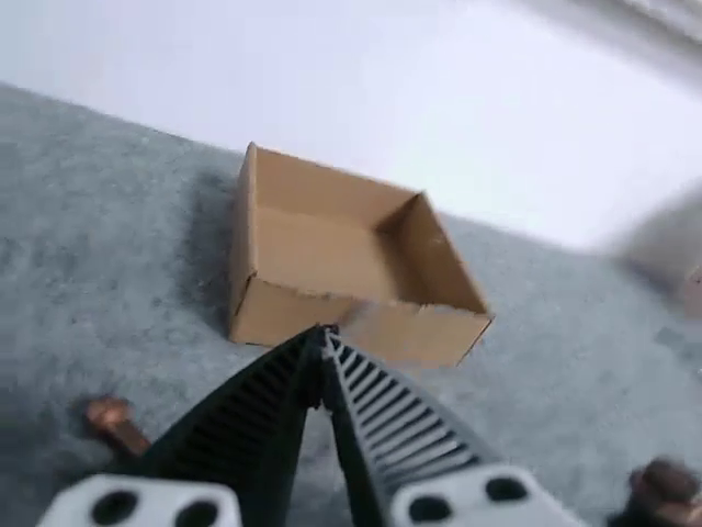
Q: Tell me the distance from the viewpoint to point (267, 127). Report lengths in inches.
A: approximately 17.3 inches
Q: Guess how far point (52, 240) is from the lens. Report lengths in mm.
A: approximately 283 millimeters
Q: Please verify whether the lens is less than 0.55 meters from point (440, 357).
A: yes
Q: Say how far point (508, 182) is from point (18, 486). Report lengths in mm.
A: approximately 461 millimeters
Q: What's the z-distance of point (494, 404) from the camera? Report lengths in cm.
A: approximately 31.5 centimeters
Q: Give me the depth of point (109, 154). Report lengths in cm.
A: approximately 37.1 centimeters
